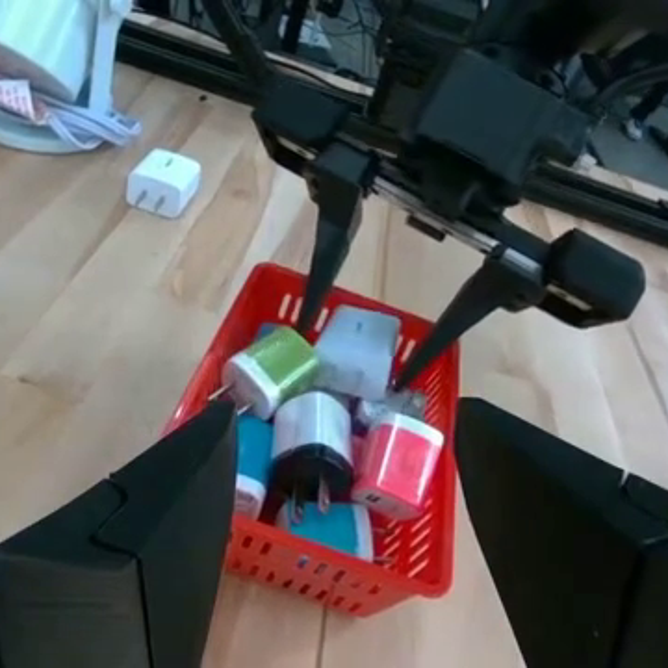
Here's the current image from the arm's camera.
If this photo were printed on clear film and viewed from the front, would the white plug at (164,179) be on the right or left of the pink-and-white power adapter at (403,444)? Left
Adding atmospheric haze in post, where far objects fade toward gray, which of the white plug at (164,179) or the pink-and-white power adapter at (403,444) would keep more of its original color? The pink-and-white power adapter
Which direction should the white plug at (164,179) be nudged, right or left, to bring it sideways toward the pink-and-white power adapter at (403,444) in the picture? Right
If the robot must leave behind whichever item appears nearer the bottom of the photo, which of the white plug at (164,179) or the pink-and-white power adapter at (403,444) does it take? The white plug
At a constant speed, which of the white plug at (164,179) or the pink-and-white power adapter at (403,444) would the camera reach later if heading straight for it? The white plug
